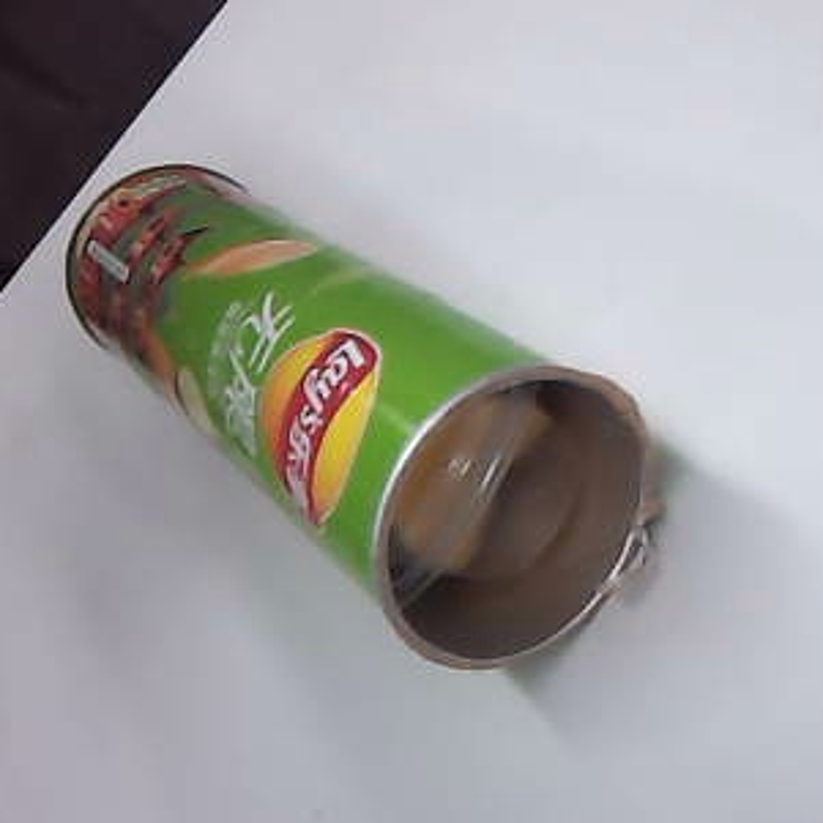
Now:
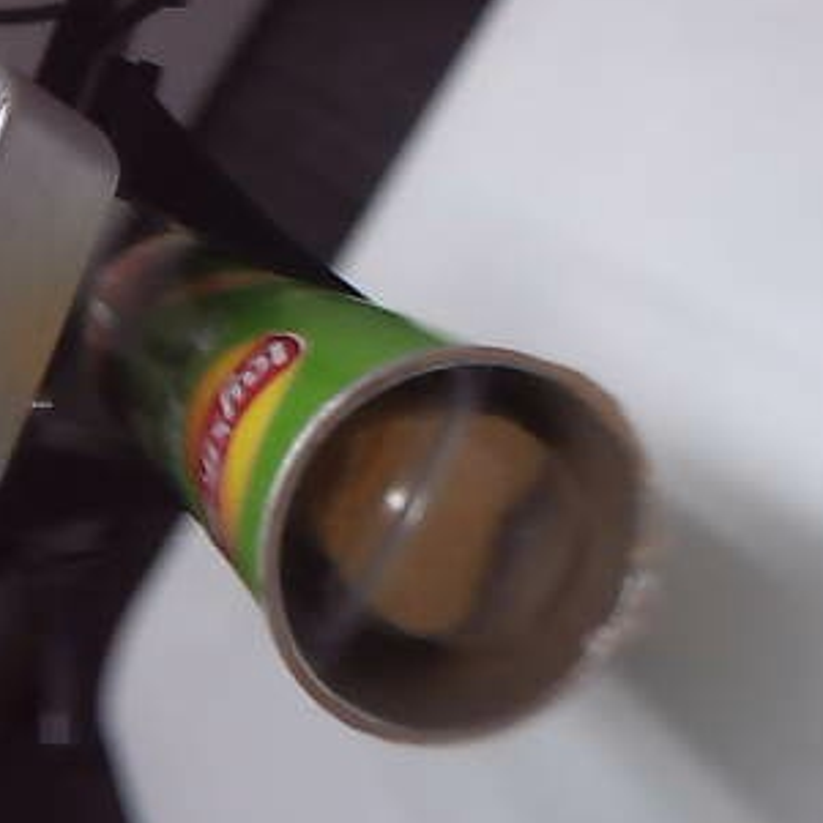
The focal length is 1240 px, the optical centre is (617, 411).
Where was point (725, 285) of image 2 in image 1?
[563, 132]
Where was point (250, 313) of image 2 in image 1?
moved
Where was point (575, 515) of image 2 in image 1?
moved
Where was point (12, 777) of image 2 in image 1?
out of view
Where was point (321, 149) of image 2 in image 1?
out of view
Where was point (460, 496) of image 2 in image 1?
moved
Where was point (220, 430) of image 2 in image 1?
moved
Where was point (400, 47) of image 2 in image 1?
out of view
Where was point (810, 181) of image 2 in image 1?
[658, 36]
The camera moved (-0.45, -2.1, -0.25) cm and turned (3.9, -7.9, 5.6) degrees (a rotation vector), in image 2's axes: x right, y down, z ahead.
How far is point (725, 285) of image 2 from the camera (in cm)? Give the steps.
Match in image 1: (563, 132)
Lens distortion: small
Corrected for the turn = (563, 132) rotated by (-3.9, 7.9, -5.6) degrees = (711, 217)
Parallax in y = 217 - 285 = -68 px
Pixels from centre = 217 - 411 = -194 px
Depth = (focal length × move down - pixels from centre × move ahead) / parallax = (1240 × (-2.1) - (-194) × (-0.25)) / (-68) = (-2604 - 48.5) / (-68) = -2652.5 / (-68) = 39.0 cm
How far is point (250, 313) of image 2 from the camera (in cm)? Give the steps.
Match in image 1: it moved, so can't triangulate
Depth by eye ≈ 25.7 cm
